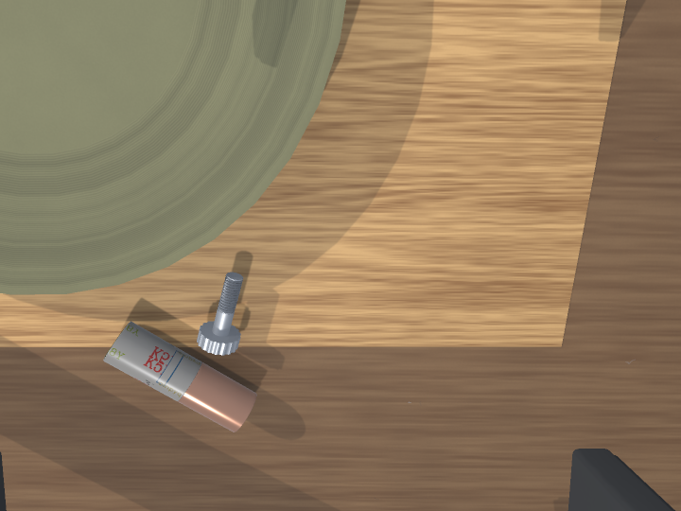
Q1. What distance separates the spot at pixel <558, 139> from the battery at pixel <181, 377>? Give it in centimeters.
A1. Approx. 19.7 cm

Q2. Compute the depth of the battery at pixel <181, 377> in camera coordinates. Give it in centimeters.
A2. Approx. 22.9 cm

Q3. Given 40 cm, is the bolt at pixel <221, 329> nearer the camera than that? Return a boolean.
A3. True

Q4. camera to the spot at pixel <149, 42> distance pls
Give it in centimeters.
A4. Approx. 19.2 cm

Q5. Give an estimate of the distance between the spot at pixel <149, 42> and the bolt at pixel <221, 329>. Give it in centimeters.
A5. Approx. 12.2 cm

Q6. In terms of distance from the camera, by what margin does the spot at pixel <270, 361> exceed the spot at pixel <558, 139>? Give it in centimeters.
A6. Approx. 3.7 cm

